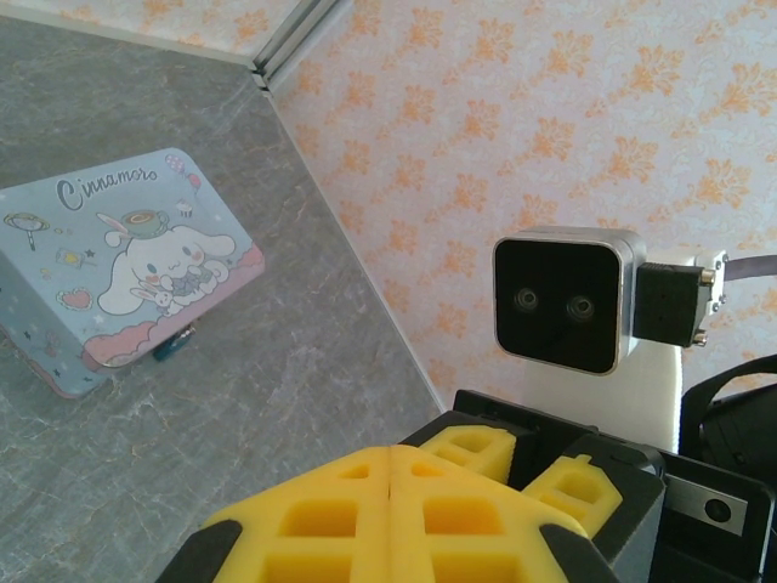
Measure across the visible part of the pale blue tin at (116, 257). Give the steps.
Real size ≈ 15.3 cm
Opposite edges: (78, 172), (162, 359)
Size in pixels = √((162 - 78)² + (359 - 172)²) = 205 px
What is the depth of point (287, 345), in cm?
50.1
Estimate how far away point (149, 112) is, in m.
0.501
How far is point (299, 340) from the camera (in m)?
0.518
